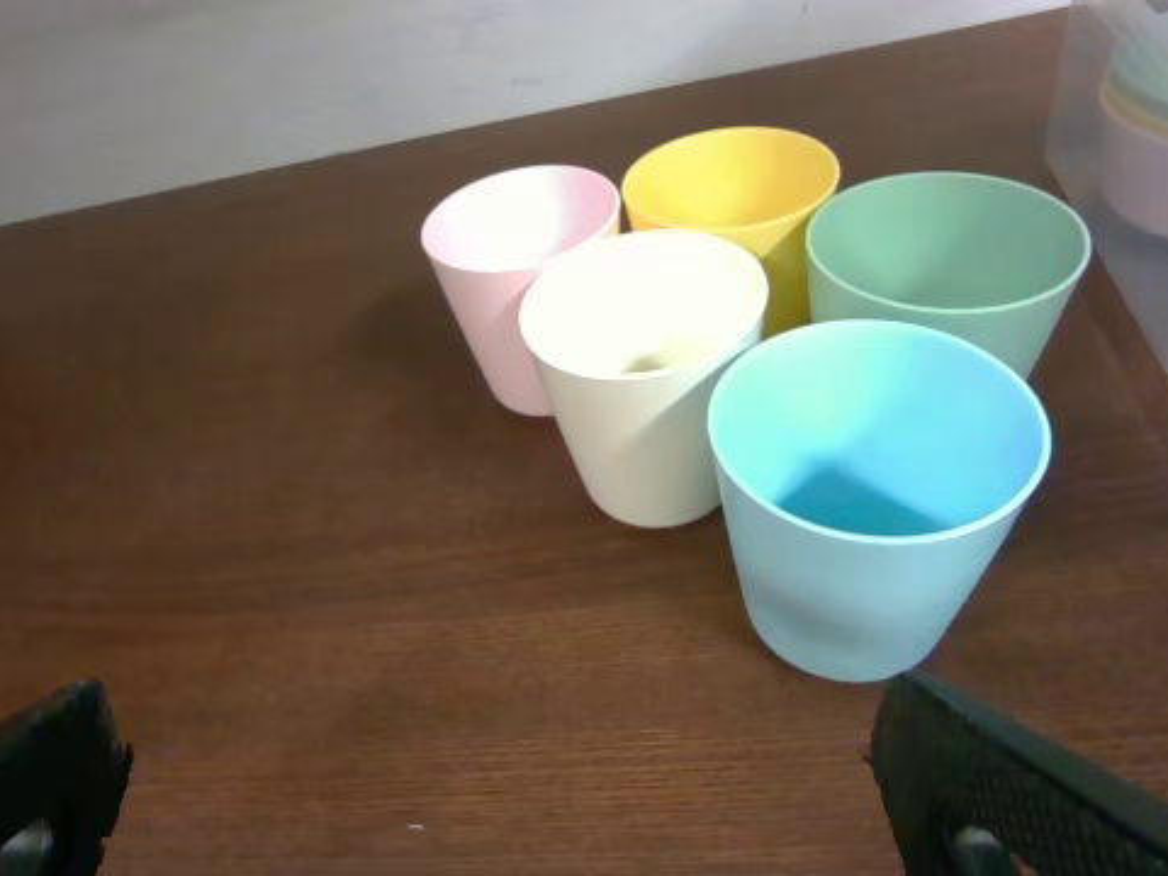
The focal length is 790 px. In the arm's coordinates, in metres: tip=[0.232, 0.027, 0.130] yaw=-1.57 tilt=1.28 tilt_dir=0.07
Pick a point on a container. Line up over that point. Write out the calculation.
Container: at (1132, 161)
Going straight down, the gripper lands: below the picture
Gap right in the picture ≈ 0.225 m
Gap up in the picture ≈ 0.246 m
Picture right, in the arm's axes = (cos(yaw), sin(yaw)) = (cos(-1.57), sin(-1.57)) = (0.001, -1.000)
Picture up, in the arm's axes = (-sin(yaw), cos(yaw)) = (1.000, 0.001)
Move = gap right × picture right + gap up × picture up = 0.225 × (0.001, -1.000) + 0.246 × (1.000, 0.001) = (0.246, -0.225) m
Target = tip + move = (0.232, 0.027) + (0.246, -0.225) = (0.478, -0.198) m
Distance to move = √(0.246² + (-0.225)²) = 0.333 m
Lined up to begin with (within 0.02 m)? 0.333 ≥ 0.02, so no
